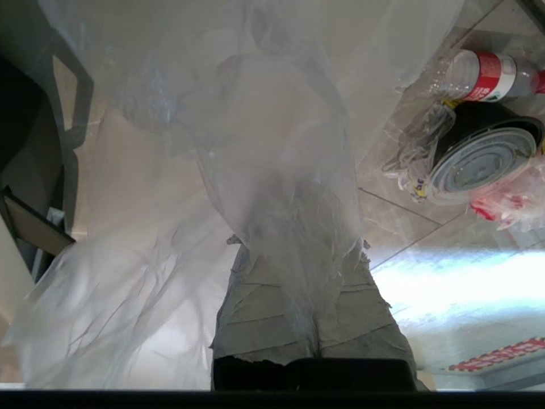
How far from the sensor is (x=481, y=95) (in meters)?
0.537

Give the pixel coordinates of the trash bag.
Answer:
(259, 187)

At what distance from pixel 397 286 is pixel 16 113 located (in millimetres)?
1033

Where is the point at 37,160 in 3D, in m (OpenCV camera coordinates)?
(-0.261, -0.049, 0.397)

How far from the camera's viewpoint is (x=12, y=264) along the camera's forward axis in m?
0.377

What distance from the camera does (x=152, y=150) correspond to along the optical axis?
0.517 m

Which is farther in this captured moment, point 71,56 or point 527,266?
point 527,266

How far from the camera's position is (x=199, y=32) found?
39.6 cm

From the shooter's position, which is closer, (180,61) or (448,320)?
(180,61)

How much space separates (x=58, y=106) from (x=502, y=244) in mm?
1105

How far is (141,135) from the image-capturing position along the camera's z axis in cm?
50.5

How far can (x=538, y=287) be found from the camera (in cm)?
137.1

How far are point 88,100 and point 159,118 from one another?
9.8 cm

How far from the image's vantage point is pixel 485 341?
6.133 feet

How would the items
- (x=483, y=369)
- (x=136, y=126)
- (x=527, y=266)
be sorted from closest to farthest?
(x=136, y=126), (x=527, y=266), (x=483, y=369)

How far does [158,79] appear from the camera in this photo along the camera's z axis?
17.02 inches

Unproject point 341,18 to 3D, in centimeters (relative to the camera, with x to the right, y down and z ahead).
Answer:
(7.9, -21.4, 42.5)

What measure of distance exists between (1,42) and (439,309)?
4.723 ft
